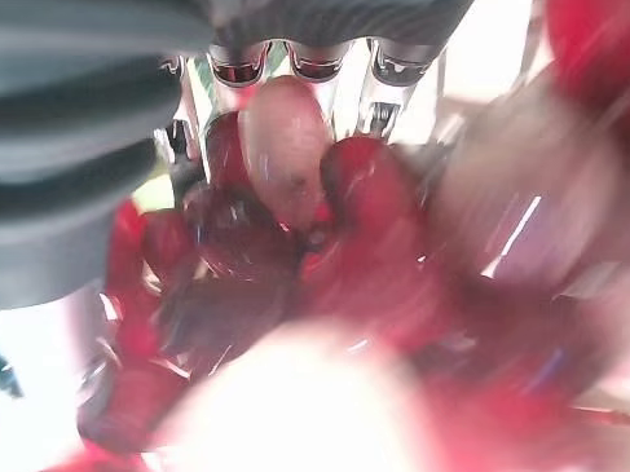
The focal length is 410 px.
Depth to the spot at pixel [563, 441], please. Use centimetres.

8.3 cm.

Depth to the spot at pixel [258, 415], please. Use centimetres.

7.0 cm.

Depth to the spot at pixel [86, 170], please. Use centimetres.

4.3 cm.

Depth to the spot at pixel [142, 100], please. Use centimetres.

5.8 cm.

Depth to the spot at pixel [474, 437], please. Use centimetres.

7.7 cm.

